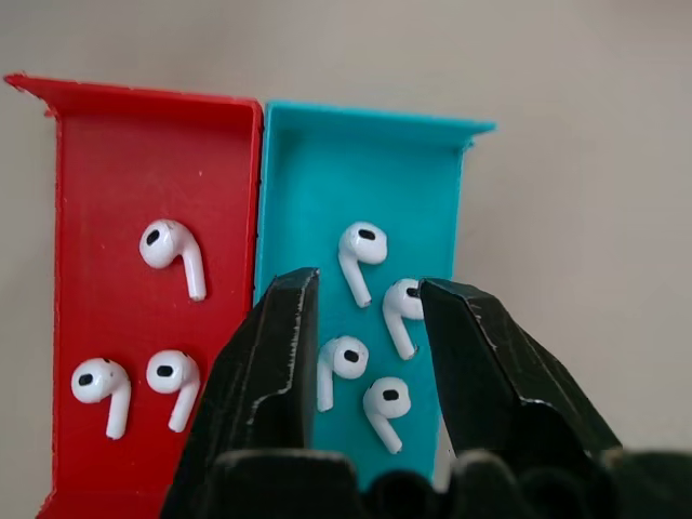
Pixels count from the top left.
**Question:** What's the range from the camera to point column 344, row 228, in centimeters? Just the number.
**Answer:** 16.4

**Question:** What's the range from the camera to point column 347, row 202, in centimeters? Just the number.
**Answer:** 16.3

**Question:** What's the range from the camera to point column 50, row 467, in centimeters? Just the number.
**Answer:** 16.6

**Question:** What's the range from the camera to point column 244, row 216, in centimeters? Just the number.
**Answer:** 16.2

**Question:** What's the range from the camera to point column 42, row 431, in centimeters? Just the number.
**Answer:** 16.4

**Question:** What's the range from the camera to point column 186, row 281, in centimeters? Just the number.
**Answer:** 16.3

